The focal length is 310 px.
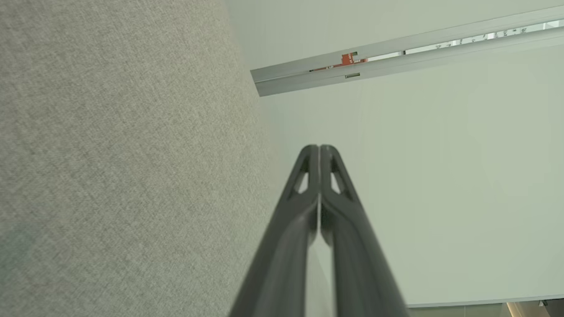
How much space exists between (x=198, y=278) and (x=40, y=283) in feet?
0.37

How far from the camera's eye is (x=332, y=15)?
2.018 feet

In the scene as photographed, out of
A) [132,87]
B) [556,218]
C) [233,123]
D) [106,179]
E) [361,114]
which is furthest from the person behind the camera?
[556,218]

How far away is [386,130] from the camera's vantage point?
0.74 meters

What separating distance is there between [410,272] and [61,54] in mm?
1119

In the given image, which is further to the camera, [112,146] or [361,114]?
[361,114]

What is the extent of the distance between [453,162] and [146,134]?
0.78 meters

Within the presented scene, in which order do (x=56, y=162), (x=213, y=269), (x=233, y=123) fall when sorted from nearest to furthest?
1. (x=56, y=162)
2. (x=213, y=269)
3. (x=233, y=123)

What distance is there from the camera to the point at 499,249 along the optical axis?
0.90 meters

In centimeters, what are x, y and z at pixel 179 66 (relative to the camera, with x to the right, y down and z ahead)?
(-8.2, -7.5, 24.6)

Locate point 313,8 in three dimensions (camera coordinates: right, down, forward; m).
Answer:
(0.066, -0.319, 0.614)

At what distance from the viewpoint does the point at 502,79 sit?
0.62 metres

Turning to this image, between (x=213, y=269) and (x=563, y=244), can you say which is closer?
(x=213, y=269)

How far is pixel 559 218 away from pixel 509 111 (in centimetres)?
41.7

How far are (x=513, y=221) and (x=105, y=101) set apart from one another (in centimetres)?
103.9

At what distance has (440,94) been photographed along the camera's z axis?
0.67 meters

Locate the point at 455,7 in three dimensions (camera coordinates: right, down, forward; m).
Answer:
(0.351, -0.307, 0.559)

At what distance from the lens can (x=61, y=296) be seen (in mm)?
150

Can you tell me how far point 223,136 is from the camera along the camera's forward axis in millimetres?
300

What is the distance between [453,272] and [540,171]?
0.45m

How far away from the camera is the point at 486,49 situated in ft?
1.95

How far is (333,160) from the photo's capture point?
0.10 metres

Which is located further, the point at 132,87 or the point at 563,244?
the point at 563,244
